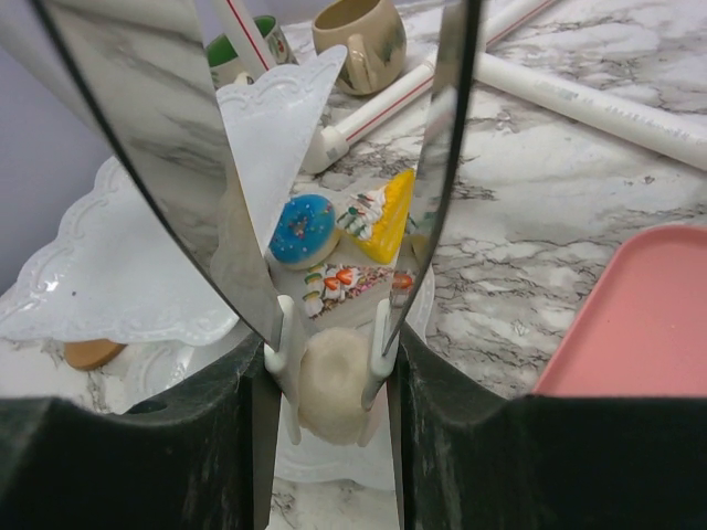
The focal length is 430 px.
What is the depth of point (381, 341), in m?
0.108
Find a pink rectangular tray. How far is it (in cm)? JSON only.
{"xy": [634, 341], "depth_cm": 23.8}
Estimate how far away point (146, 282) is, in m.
0.219
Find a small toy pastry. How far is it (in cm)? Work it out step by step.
Location: (305, 237)
Edges: (292, 269), (322, 197)
Size in pixels = √((322 - 292)² + (269 - 197)²) = 78 px
Physical size ≈ 6.5 cm
Depth = focal length × physical size / size in pixels = 430 × 6.5 / 78 = 35.8 cm
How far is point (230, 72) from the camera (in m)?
0.452
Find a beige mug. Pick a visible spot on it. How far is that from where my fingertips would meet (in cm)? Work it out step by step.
Where the fingertips would meet: pixel (339, 325), depth ≈ 14.9 cm
Beige mug: pixel (369, 27), depth ≈ 44.2 cm
Ahead = object depth - fingertip depth = 44.2 - 14.9 = 29.3 cm
Right of the fingertips ≈ 1.9 cm
Down from the fingertips ≈ -26.7 cm
Total distance = √(ahead² + right² + down²) = √(29.3² + 1.9² + (-26.7)²) = 39.7 cm
